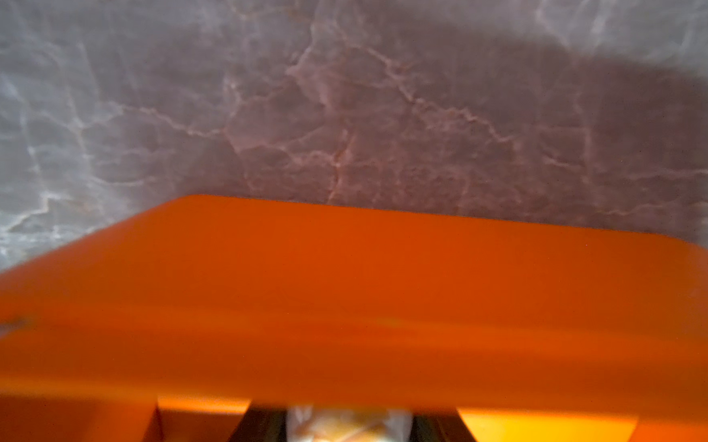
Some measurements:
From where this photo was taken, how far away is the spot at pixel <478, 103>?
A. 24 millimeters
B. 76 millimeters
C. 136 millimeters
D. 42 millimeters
B.
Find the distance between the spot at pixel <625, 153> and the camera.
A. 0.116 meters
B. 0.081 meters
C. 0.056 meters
B.
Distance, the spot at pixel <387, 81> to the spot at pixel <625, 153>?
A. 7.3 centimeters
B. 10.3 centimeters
A.
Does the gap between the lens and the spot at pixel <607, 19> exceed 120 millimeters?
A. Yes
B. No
B.
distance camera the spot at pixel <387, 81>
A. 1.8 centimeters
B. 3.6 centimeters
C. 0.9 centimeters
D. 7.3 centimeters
D.
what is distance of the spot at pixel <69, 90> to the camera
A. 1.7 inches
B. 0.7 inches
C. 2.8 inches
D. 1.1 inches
C.
